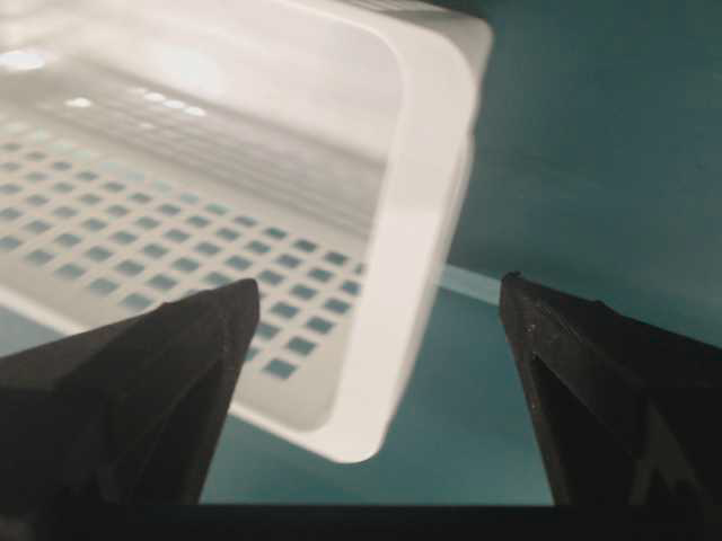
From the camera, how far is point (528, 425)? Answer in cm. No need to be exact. 34
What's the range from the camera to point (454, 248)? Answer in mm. 320
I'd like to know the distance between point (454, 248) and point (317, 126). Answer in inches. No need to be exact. 3
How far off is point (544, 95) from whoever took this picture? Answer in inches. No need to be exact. 11
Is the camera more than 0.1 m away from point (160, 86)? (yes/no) Yes
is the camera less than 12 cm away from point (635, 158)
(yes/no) No
